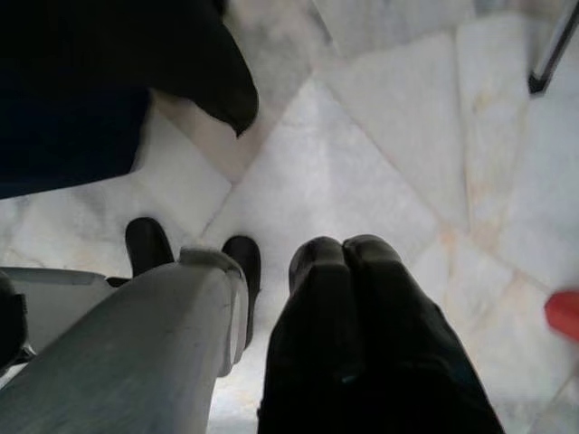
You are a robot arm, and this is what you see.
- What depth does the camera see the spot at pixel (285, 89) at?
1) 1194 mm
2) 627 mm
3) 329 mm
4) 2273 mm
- 2
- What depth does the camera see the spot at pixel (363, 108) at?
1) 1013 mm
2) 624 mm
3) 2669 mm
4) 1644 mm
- 2
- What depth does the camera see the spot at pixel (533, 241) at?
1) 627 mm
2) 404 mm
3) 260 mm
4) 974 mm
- 1
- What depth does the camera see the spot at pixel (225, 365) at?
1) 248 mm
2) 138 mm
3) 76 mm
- 1
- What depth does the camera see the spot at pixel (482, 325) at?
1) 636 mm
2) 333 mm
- 1
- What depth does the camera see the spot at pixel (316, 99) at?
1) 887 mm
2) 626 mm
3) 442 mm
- 2
